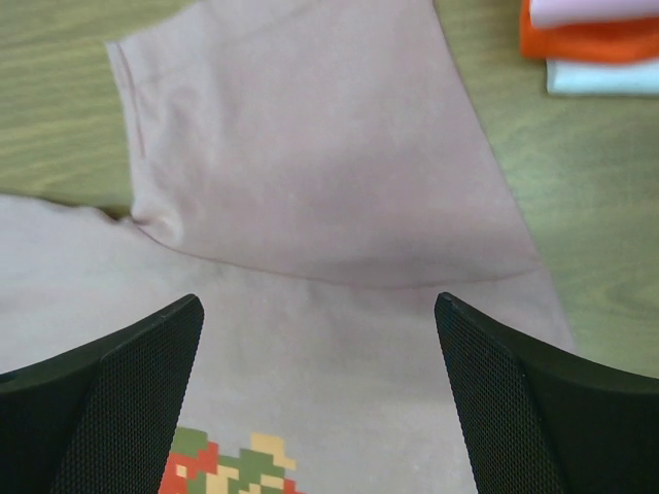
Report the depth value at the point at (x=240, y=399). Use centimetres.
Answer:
23.8 centimetres
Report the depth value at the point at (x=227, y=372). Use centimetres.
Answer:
23.8 centimetres
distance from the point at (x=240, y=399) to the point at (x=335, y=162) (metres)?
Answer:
0.148 metres
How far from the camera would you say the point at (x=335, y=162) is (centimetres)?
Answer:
20.7 centimetres
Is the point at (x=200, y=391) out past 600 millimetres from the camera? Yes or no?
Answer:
No
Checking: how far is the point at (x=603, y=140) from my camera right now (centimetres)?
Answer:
18.0 centimetres
